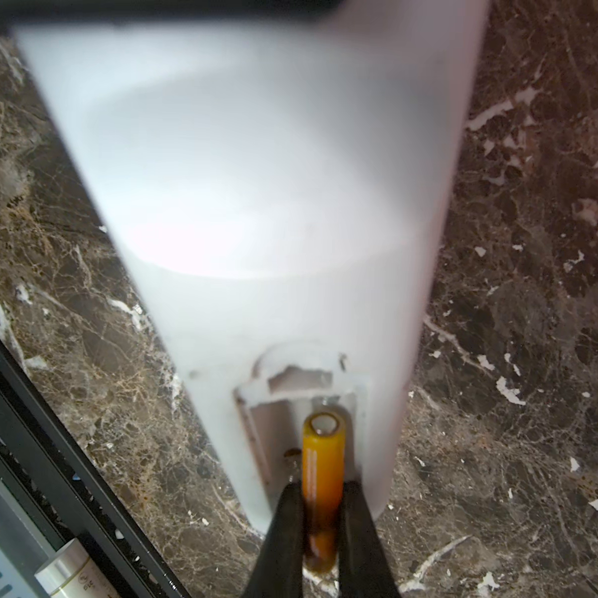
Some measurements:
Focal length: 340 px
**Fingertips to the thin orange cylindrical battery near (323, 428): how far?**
0.032m.

